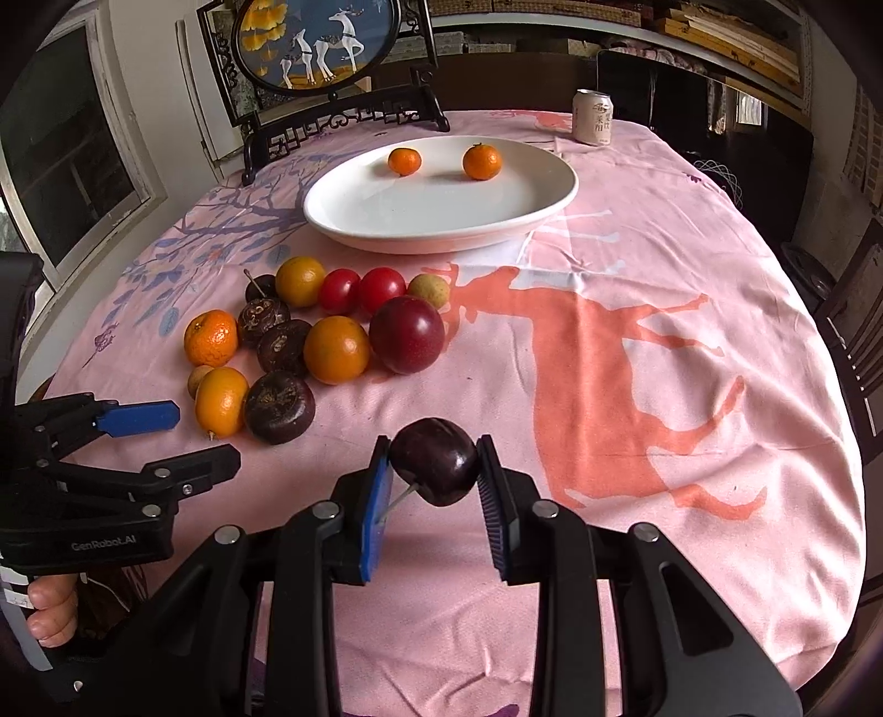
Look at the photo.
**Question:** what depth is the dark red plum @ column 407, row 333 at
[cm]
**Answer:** roughly 16.3 cm

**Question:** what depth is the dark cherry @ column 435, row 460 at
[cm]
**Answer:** roughly 10.0 cm

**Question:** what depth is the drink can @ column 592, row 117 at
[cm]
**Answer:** roughly 37.2 cm

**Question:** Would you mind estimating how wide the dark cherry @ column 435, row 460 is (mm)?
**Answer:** roughly 29 mm

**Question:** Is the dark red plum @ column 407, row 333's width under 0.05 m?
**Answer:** yes

